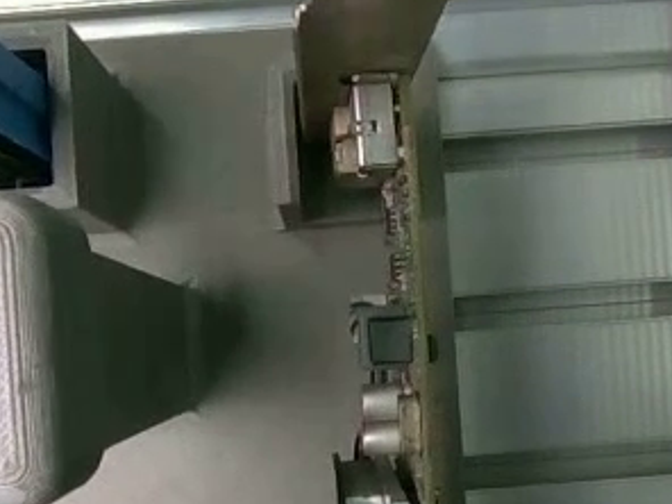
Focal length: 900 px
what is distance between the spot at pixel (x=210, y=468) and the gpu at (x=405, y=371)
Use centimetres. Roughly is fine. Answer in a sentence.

The actual distance between the spot at pixel (x=210, y=468) and the gpu at (x=405, y=371) is close to 9 centimeters.

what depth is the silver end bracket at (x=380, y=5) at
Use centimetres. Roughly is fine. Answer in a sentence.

Seen from the camera, the silver end bracket at (x=380, y=5) lies at a depth of 11 centimeters.

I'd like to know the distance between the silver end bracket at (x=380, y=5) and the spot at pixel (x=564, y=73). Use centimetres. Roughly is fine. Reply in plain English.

Straight-line distance, the silver end bracket at (x=380, y=5) to the spot at pixel (x=564, y=73): 13 centimeters.

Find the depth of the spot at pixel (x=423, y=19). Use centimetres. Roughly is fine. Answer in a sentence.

In camera coordinates, the spot at pixel (x=423, y=19) has a depth of 12 centimeters.

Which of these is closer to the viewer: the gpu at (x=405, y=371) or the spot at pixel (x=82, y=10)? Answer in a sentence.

Depth-wise, of the gpu at (x=405, y=371) and the spot at pixel (x=82, y=10), the nearer is the gpu at (x=405, y=371).

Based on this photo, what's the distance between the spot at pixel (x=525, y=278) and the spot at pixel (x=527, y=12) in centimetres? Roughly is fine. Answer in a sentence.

The segment joining the spot at pixel (x=525, y=278) and the spot at pixel (x=527, y=12) has a length of 7 centimeters.

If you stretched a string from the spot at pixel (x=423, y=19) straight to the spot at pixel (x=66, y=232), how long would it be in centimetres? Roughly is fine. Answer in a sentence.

A straight line from the spot at pixel (x=423, y=19) to the spot at pixel (x=66, y=232) would be 5 centimeters long.

